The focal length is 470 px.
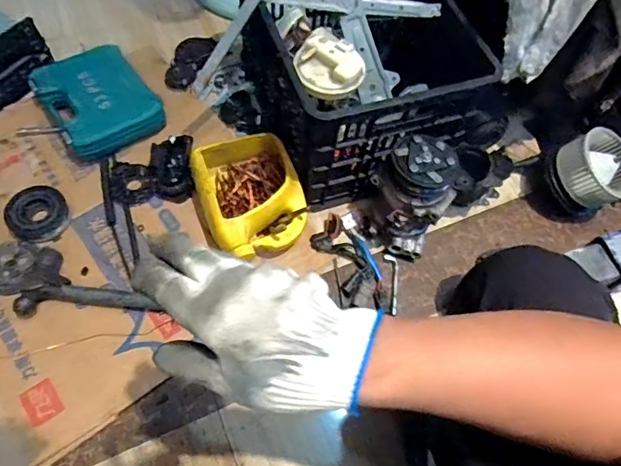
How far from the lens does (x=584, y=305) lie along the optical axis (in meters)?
0.400

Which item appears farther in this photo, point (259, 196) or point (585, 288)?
point (259, 196)

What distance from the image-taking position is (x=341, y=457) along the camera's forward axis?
0.736 meters

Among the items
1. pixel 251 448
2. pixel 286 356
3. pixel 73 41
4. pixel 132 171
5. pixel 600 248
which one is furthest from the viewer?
pixel 73 41

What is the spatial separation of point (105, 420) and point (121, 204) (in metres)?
0.399

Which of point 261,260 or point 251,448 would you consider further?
point 261,260

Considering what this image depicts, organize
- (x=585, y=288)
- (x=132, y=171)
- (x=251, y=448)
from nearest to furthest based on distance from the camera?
(x=585, y=288) → (x=251, y=448) → (x=132, y=171)

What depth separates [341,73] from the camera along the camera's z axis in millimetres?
778

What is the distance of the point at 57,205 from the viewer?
2.968 feet

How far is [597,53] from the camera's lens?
0.828 metres

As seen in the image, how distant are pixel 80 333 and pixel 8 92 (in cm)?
59.9

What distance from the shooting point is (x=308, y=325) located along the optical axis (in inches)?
11.12

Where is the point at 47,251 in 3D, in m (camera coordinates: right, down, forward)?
(-0.467, 0.034, 0.836)

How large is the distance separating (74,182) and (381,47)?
735mm

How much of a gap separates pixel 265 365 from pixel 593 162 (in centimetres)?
87.5

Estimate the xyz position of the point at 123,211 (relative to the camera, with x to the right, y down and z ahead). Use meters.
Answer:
(-0.363, -0.041, 0.913)

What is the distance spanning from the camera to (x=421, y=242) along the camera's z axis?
0.905 m

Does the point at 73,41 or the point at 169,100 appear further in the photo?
the point at 73,41

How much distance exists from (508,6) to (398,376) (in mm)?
707

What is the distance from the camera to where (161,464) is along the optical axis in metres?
0.719

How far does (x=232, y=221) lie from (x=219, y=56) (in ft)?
1.021

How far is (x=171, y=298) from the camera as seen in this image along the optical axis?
293 millimetres

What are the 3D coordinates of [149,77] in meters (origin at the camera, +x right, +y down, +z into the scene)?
(-0.361, -0.349, 1.058)
